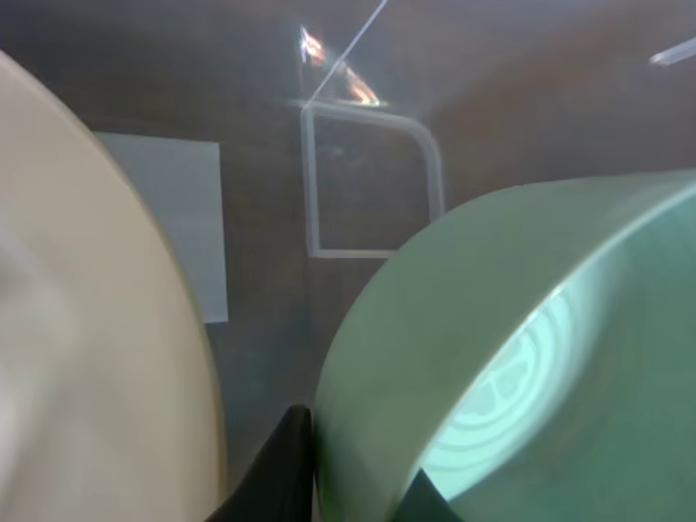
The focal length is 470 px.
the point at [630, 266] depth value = 12.7 cm
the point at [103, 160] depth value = 9.9 cm
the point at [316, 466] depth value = 8.4 cm
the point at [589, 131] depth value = 32.6 cm
